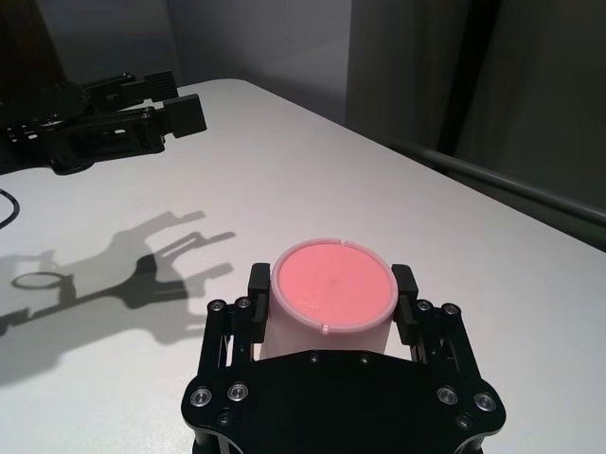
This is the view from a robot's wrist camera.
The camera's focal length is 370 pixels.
Question: How far off is the spot at pixel [128, 425] from whoever took this picture?
Answer: That's 8.3 in.

Question: More than 10 in between the camera and the spot at pixel [298, 43]?
Answer: Yes

Question: Would you say the spot at pixel [263, 157] lies more than 8 in from where the camera is?
Answer: Yes

